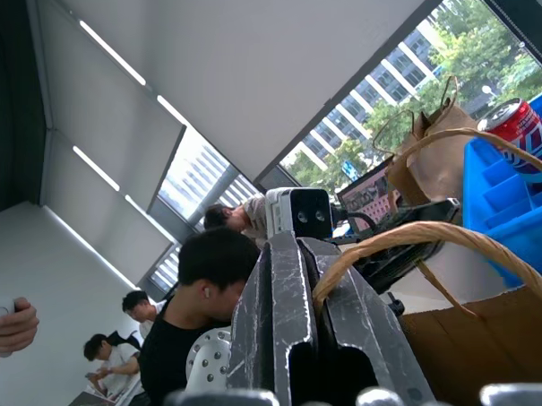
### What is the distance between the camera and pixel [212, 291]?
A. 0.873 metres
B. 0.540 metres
A. 0.873 metres

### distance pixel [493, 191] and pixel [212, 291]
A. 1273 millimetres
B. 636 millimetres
B. 636 millimetres

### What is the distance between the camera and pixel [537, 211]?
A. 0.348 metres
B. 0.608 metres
A. 0.348 metres

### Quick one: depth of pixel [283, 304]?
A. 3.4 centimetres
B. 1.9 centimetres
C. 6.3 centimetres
C. 6.3 centimetres

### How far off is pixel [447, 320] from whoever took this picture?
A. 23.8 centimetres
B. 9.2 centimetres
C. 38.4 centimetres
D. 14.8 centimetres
A. 23.8 centimetres

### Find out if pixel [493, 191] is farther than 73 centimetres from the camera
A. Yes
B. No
B. No

